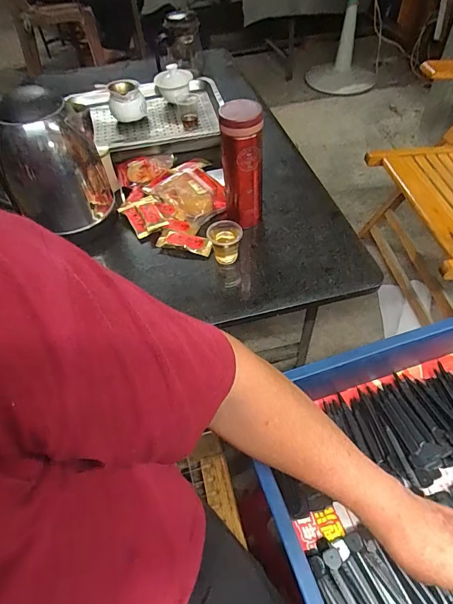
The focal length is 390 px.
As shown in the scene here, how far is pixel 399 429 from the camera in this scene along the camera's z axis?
456 mm

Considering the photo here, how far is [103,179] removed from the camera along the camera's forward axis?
70.5 centimetres

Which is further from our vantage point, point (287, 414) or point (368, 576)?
point (368, 576)

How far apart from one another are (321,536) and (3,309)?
40.2 centimetres

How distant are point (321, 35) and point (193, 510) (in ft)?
7.531

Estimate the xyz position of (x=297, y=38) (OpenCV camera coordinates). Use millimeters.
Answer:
(369, -1362, 2033)

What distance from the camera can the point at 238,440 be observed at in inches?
12.46

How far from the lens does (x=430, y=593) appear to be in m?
0.367

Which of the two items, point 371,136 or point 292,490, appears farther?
point 371,136

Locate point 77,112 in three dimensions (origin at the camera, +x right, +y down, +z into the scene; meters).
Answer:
(-0.213, -0.271, 0.561)

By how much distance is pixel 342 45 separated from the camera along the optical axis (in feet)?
6.427

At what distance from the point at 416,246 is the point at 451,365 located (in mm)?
860

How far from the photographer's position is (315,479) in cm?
32.2

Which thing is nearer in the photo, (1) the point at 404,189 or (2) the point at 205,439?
(2) the point at 205,439

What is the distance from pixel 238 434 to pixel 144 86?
0.857 meters

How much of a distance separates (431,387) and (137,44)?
2.392 metres

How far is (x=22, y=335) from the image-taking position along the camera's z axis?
154mm

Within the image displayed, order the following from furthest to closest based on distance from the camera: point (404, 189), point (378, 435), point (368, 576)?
1. point (404, 189)
2. point (378, 435)
3. point (368, 576)

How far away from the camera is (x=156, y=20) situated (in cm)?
228.8

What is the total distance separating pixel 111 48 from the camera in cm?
229.1

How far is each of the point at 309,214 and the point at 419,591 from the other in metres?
0.521

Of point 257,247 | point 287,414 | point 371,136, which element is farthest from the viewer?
point 371,136

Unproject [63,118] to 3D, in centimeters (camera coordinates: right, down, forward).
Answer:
(-22.4, -25.2, 54.0)
